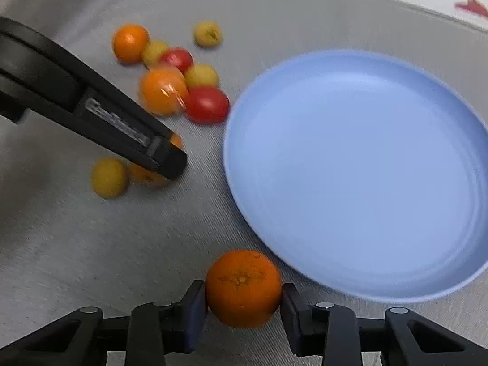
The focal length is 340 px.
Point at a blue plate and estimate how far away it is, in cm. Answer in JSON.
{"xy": [360, 168], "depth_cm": 21.8}
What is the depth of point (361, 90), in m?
0.246
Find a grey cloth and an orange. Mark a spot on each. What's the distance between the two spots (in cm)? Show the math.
Grey cloth: at (29, 247), depth ≈ 21.0 cm
Orange: at (243, 283), depth ≈ 12.9 cm
Difference in the image plane ≈ 15.8 cm
Depth difference = 21.0 - 12.9 = 8.1 cm
Distance = sqrt(difference in the image plane^2 + depth difference^2) = sqrt(15.8^2 + 8.1^2) = 17.8 cm
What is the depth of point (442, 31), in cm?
29.4
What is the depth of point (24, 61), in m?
0.074
